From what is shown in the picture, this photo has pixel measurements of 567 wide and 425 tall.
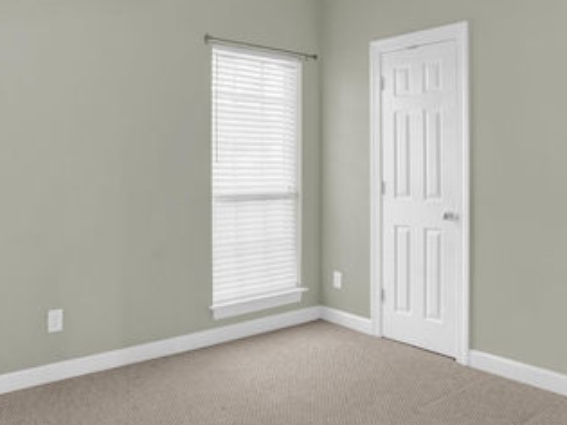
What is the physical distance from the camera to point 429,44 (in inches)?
150

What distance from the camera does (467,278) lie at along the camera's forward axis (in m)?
3.66

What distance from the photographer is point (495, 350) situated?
3.55m

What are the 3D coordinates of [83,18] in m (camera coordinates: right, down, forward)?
(-1.18, -1.15, 3.42)

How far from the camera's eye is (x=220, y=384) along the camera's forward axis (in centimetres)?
341

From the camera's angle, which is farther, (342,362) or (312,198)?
(312,198)

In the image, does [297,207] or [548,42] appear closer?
[548,42]

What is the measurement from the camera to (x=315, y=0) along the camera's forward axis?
457 centimetres

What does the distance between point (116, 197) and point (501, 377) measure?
2569 millimetres

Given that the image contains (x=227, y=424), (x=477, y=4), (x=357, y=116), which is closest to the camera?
(x=227, y=424)

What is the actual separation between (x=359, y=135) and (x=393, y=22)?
0.86m

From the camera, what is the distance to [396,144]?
13.3ft

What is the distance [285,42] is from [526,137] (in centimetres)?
196

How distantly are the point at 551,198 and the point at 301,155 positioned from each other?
1951 mm

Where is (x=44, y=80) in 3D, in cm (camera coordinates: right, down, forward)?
(-135, -76, 331)

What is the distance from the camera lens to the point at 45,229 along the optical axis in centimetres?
337

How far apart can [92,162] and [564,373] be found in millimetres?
2968

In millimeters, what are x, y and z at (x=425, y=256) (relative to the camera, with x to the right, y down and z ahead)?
(975, 293, 3946)

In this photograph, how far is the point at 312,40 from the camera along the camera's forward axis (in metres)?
4.55

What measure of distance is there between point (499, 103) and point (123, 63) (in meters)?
2.33

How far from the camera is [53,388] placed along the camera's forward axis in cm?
336

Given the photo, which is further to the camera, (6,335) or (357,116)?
(357,116)

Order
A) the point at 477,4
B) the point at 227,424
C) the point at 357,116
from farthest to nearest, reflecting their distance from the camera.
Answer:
1. the point at 357,116
2. the point at 477,4
3. the point at 227,424
